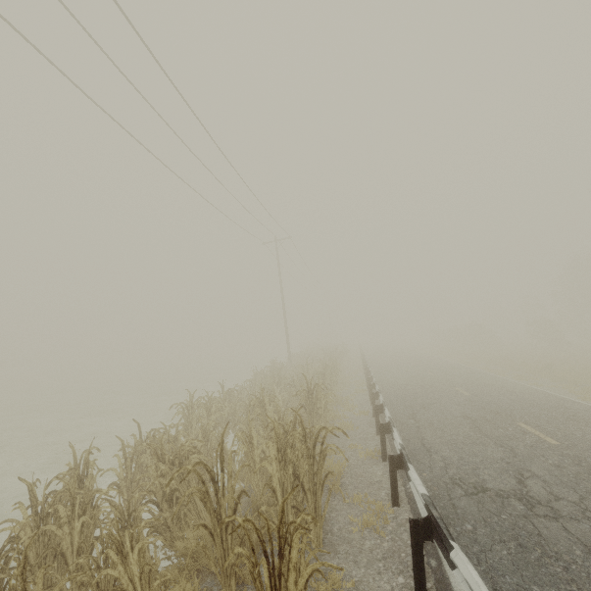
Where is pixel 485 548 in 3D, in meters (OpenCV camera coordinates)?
(2.63, 3.52, 4.19)

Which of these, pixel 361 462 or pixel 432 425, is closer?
pixel 361 462

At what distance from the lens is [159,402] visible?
19.8m

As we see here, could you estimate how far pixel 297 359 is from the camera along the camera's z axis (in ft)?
93.1

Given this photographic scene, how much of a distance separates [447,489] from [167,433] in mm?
6210

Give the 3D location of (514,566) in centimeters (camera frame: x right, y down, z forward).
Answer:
(278, 345, 383)

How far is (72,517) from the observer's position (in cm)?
441

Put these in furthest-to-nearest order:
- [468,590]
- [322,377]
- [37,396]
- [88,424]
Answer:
[37,396] → [88,424] → [322,377] → [468,590]

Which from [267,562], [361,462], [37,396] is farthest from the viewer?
[37,396]

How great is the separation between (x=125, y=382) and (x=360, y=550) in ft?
107

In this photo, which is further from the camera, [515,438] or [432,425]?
[432,425]

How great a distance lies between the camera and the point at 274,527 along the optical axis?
343cm

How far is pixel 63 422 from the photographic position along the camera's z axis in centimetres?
1629

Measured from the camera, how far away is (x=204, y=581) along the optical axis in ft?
13.9

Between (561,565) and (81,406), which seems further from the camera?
(81,406)

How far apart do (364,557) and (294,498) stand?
126 centimetres

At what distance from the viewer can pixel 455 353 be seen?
1324 inches

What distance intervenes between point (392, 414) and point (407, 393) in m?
3.55

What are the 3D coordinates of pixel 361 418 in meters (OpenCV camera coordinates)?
(2.46, 4.67, 11.50)

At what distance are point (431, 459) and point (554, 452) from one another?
2.72 metres
